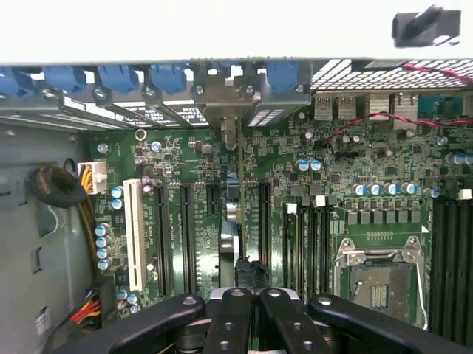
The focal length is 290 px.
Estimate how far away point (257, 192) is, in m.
0.232
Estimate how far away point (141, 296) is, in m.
0.235
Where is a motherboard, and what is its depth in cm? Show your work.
Location: (332, 215)
Edge pixels: (95, 203), (432, 215)
Size in the image = sqrt((432 - 95)^2 + (215 - 203)^2) = 337 px
Physical size ≈ 27.3 cm
Depth = focal length * physical size / size in the image = 290 * 27.3 / 337 = 23.5 cm
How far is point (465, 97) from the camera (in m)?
0.205
